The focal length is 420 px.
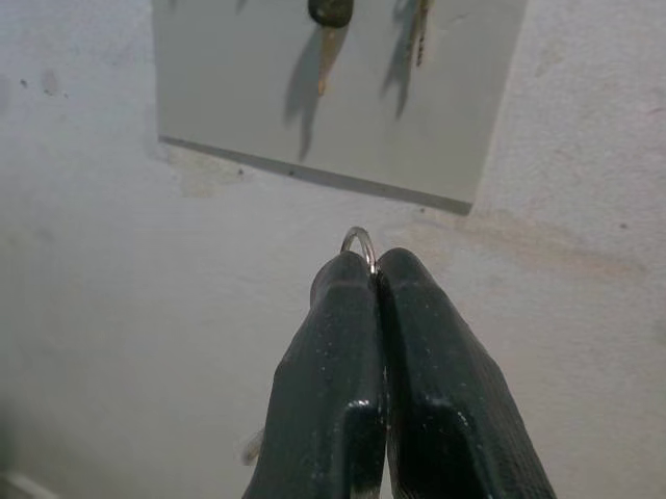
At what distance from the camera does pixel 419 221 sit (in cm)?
34.2

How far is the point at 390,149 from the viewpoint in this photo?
32.7cm

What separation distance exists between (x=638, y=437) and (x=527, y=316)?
13.4cm

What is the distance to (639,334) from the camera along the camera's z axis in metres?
0.31

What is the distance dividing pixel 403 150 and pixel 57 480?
926mm

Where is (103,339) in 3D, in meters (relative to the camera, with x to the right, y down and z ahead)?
(-0.312, 0.129, 0.572)

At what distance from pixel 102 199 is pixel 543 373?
0.48 metres

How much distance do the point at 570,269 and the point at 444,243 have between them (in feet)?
0.31

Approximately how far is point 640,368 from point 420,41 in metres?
0.29

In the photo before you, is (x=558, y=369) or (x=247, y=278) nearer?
(x=558, y=369)

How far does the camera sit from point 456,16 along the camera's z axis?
0.28 meters

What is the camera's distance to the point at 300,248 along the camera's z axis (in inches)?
15.65

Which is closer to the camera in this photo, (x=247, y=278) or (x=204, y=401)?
(x=247, y=278)

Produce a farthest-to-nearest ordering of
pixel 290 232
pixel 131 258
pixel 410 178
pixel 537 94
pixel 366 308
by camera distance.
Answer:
pixel 131 258, pixel 290 232, pixel 410 178, pixel 537 94, pixel 366 308

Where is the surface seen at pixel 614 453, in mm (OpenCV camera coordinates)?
(236, 176, 354)

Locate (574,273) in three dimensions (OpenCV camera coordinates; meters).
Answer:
(0.180, 0.022, 0.314)

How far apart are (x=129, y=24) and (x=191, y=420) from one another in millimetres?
470

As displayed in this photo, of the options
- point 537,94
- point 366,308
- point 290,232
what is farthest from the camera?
point 290,232

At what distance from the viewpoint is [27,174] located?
20.15 inches

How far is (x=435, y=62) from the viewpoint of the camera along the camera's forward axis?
0.957ft

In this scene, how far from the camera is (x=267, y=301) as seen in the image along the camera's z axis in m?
0.44

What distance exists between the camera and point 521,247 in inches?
12.66

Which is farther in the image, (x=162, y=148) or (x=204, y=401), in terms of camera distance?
(x=204, y=401)
